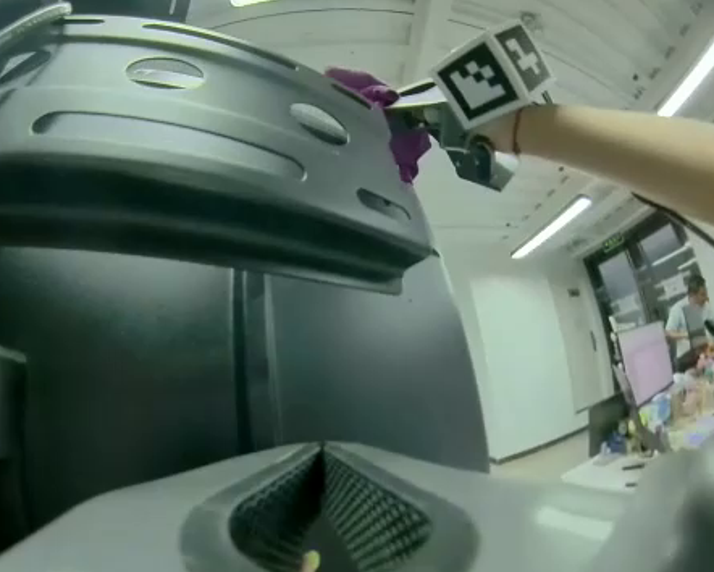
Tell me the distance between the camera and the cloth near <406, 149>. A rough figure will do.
That's 320 mm.
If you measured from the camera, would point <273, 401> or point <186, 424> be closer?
Closer: point <186, 424>
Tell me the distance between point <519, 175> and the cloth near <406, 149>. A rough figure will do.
Around 2600 mm.
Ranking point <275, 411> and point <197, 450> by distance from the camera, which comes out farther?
Point <275, 411>, it's more distant.
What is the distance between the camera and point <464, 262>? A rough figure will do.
Roughly 3308 mm.
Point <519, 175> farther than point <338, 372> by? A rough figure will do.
About 2047 mm.
